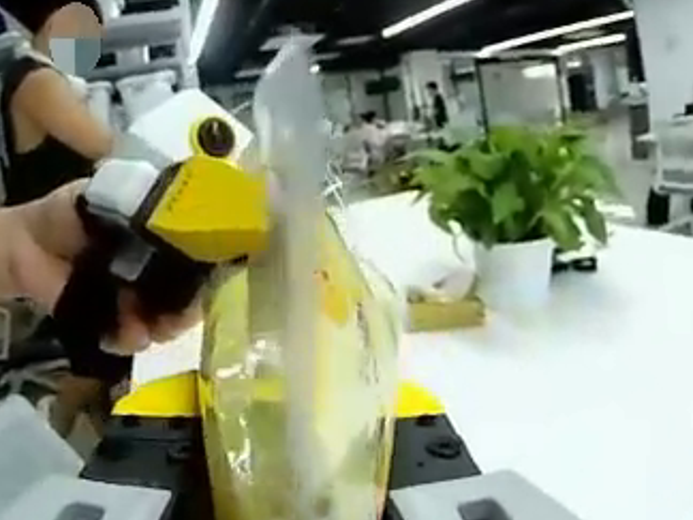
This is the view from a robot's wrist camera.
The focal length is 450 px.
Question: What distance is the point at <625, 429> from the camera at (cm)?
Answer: 41.6 centimetres or so.

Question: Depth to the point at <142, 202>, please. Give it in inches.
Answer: Around 5.4 inches.

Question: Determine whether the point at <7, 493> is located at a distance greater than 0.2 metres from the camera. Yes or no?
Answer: yes

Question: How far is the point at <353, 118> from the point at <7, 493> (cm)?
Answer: Straight line: 528.0 centimetres.

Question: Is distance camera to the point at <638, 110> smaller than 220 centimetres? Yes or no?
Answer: no

